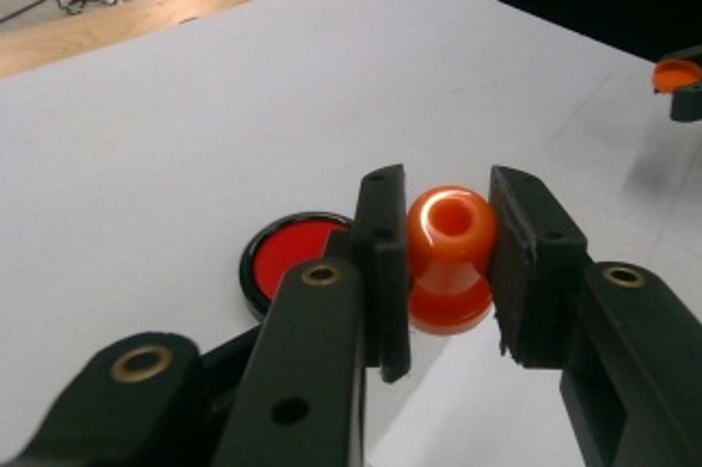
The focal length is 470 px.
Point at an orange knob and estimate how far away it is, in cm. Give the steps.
Pixel: (450, 215)
Edge pixels: (452, 187), (452, 334)
Size in pixels = 334 - 187 = 147 px
Physical size ≈ 3.3 cm
Distance = focal length * physical size / size in pixels = 470 * 3.3 / 147 = 10.6 cm
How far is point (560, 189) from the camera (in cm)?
30.3
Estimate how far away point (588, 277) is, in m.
0.076
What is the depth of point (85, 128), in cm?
27.4
